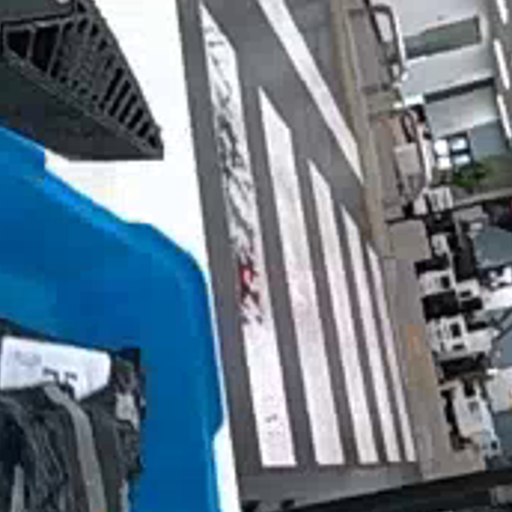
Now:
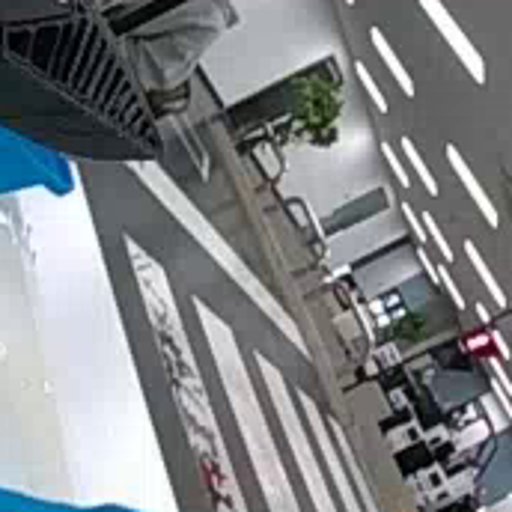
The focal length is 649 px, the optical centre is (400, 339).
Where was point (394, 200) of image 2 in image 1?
[487, 35]
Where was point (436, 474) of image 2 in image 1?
[457, 326]
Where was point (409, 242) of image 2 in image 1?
[491, 85]
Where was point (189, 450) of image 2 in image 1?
[228, 240]
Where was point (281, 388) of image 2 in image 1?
[327, 205]
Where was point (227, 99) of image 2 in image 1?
out of view
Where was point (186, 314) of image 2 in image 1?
[248, 104]
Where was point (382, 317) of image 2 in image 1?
[444, 159]
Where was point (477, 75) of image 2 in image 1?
out of view
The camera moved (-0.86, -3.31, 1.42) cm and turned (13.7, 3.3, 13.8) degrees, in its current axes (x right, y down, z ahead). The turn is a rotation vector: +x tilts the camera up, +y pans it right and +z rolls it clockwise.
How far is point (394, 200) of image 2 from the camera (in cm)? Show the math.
Same point in image 1: (487, 35)
Lens distortion: small
Corrected for the turn = (487, 35) rotated by (-13.7, -3.3, -13.8) degrees = (393, 201)
Parallax in x = 393 - 394 = -1 px, too small to triangulate
Depth ~ 847.3 cm
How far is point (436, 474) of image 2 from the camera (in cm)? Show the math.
Same point in image 1: (457, 326)
Lens distortion: small
Corrected for the turn = (457, 326) rotated by (-13.7, -3.3, -13.8) degrees = (435, 473)
Parallax in x = 435 - 436 = -1 px, too small to triangulate
Depth ~ 931.5 cm
